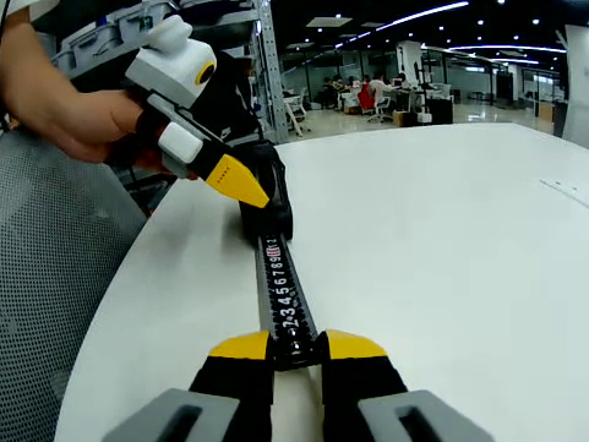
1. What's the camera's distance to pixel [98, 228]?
About 23.9cm.
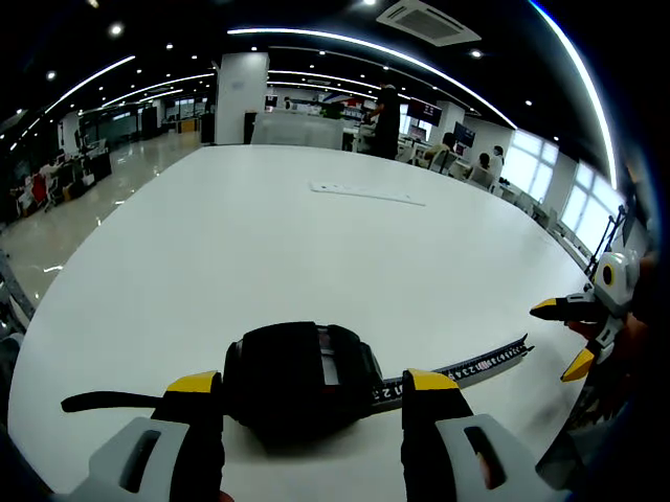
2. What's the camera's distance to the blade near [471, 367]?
About 16.8cm.
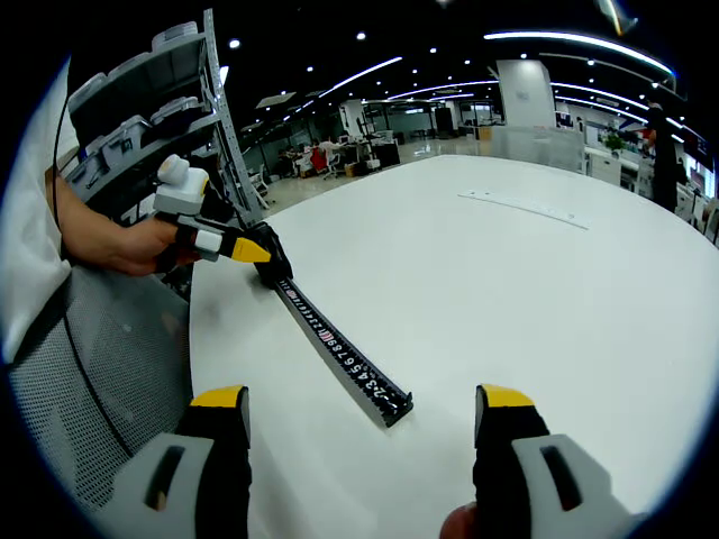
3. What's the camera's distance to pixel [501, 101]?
About 365.0cm.
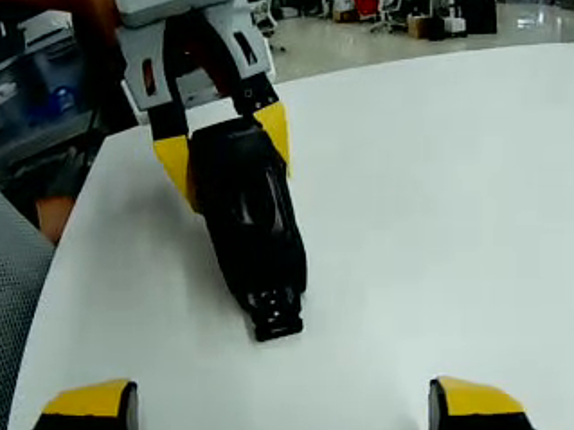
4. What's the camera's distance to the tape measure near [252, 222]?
About 17.6cm.
